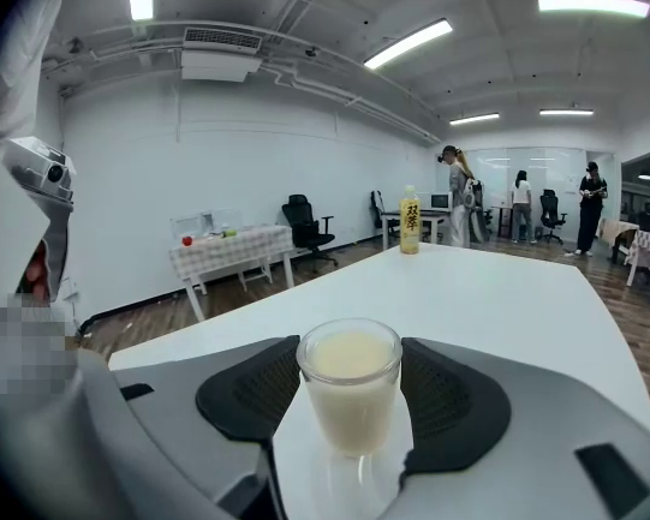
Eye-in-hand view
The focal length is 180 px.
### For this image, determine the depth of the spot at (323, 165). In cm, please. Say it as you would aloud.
Two hundred ninety-two centimetres.

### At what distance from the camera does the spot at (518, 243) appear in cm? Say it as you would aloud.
Two hundred sixty-four centimetres.

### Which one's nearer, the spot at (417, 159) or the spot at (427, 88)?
The spot at (427, 88).

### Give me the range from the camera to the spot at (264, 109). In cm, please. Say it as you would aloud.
Two hundred seventeen centimetres.

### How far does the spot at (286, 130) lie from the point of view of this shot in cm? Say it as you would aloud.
Two hundred forty-three centimetres.

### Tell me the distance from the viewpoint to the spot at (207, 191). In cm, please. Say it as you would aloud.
Two hundred nine centimetres.

